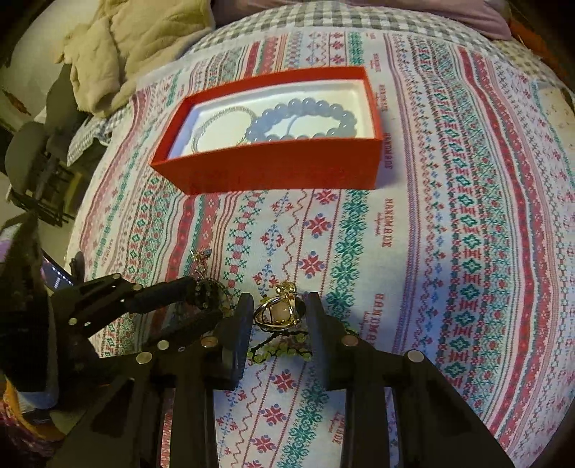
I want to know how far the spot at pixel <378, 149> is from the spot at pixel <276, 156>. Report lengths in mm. Approximately 73 mm.
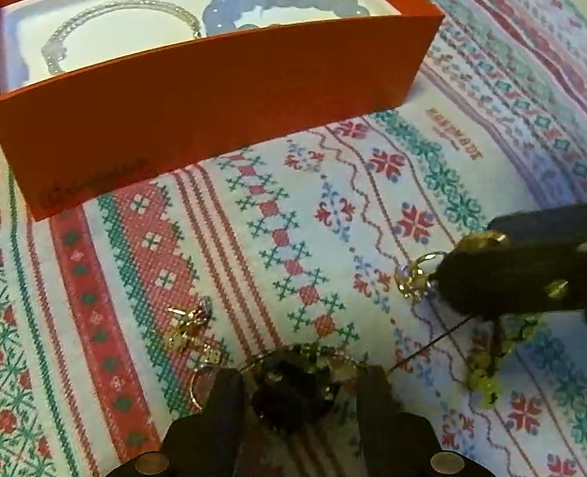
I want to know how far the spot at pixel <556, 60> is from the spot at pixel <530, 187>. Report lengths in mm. Approximately 179 mm.
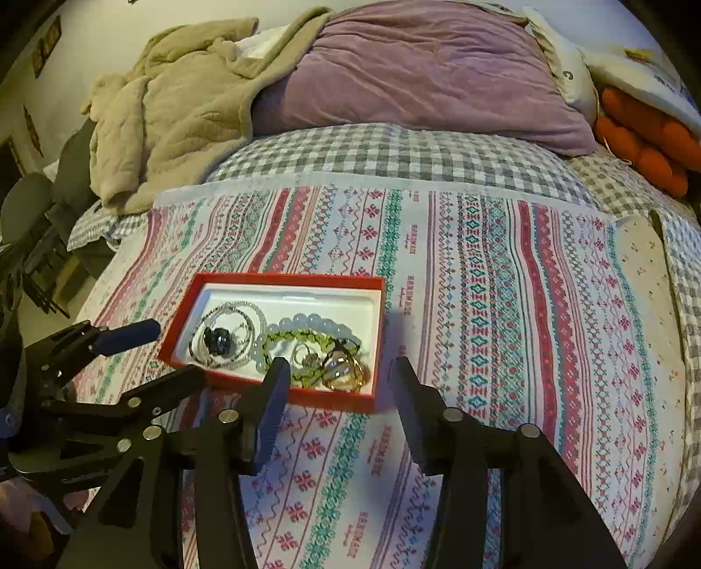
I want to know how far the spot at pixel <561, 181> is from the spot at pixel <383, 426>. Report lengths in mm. Approximately 482 mm.
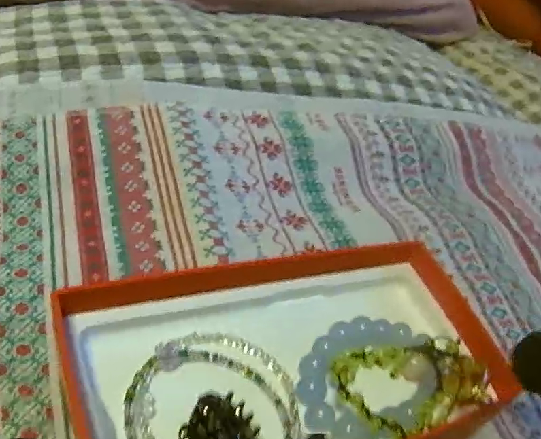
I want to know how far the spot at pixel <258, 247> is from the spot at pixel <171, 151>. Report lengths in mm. Approximately 92 mm.
